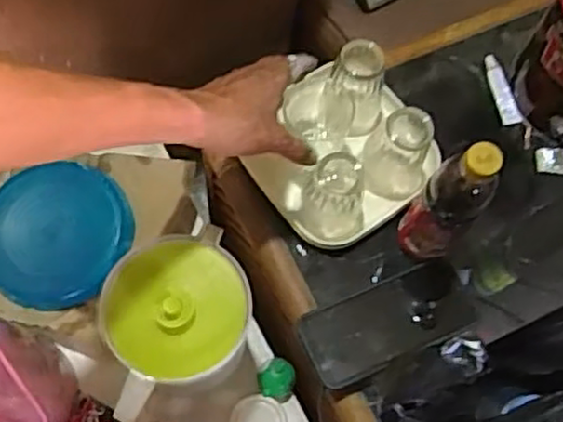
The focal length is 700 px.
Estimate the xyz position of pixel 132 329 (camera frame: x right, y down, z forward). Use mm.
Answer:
(-137, 109, 641)

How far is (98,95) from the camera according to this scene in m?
0.451

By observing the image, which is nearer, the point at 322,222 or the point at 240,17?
the point at 322,222

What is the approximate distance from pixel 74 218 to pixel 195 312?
10.13 inches

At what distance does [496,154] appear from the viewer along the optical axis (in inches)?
21.46

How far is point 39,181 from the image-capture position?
0.821 m

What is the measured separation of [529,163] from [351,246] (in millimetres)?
223

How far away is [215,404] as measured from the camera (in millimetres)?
796

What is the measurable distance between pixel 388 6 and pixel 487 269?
40.6cm

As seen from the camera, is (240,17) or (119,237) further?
(240,17)

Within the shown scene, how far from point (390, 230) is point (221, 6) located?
0.388 meters

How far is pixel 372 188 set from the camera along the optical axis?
72.7 centimetres

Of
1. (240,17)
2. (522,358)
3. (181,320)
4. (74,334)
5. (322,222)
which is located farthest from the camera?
(240,17)

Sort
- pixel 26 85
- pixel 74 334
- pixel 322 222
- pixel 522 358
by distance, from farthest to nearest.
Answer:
pixel 74 334, pixel 322 222, pixel 522 358, pixel 26 85

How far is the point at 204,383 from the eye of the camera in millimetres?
807

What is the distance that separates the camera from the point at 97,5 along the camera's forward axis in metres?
0.737

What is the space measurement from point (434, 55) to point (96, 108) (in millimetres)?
471

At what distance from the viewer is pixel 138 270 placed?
2.153ft

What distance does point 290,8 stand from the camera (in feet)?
3.382

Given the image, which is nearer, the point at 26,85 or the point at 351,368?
the point at 26,85

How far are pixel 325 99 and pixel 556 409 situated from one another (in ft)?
1.375

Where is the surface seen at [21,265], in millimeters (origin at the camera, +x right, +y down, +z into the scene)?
(-296, 62, 800)

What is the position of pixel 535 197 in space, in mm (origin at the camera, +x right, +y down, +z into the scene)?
(271, -14, 740)
